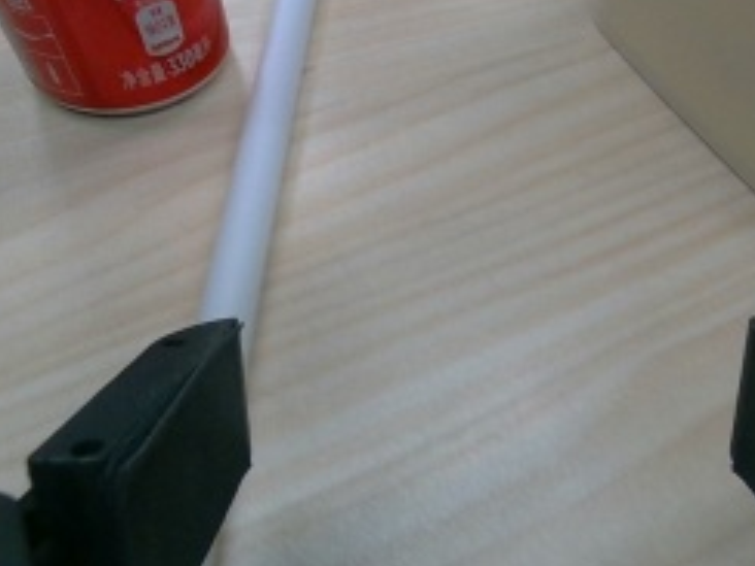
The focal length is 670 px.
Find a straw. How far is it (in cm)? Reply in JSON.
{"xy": [264, 128], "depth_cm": 17.5}
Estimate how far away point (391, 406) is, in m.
0.14
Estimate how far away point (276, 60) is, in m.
0.19
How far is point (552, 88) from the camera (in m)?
0.20
